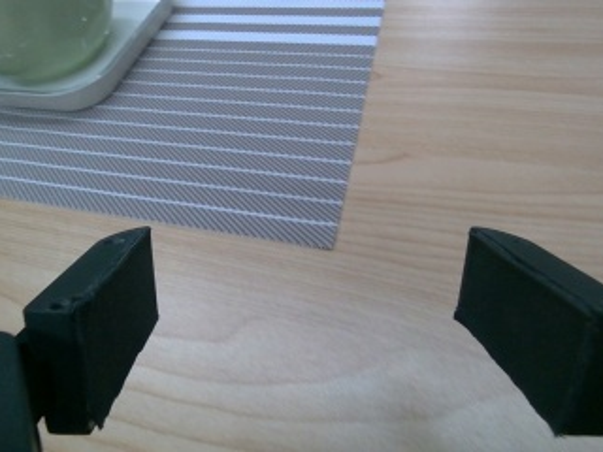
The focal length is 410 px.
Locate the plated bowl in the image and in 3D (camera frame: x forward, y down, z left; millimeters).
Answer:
[17, 36], at (215, -105, 157)

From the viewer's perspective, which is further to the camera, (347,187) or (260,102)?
(260,102)

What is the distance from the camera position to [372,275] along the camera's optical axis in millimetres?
167

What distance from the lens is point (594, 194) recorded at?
0.596ft

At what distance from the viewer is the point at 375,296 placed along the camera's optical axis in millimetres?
162

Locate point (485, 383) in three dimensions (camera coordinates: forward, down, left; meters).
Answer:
(0.142, 0.053, -0.062)

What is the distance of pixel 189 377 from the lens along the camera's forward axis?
148 millimetres

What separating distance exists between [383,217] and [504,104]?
9.7 centimetres

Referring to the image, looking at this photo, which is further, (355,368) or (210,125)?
(210,125)

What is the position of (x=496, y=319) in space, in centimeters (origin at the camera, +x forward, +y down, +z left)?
(8.5, 1.9, -3.9)

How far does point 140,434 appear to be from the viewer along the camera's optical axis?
0.14m

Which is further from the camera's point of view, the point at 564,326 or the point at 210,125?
the point at 210,125

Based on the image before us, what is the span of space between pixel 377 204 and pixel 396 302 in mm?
47

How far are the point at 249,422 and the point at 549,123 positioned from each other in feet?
0.64

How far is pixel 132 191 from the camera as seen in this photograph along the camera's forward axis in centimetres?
20.3

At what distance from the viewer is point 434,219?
18.0cm

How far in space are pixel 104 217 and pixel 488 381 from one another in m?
0.18

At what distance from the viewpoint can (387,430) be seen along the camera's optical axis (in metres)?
0.14
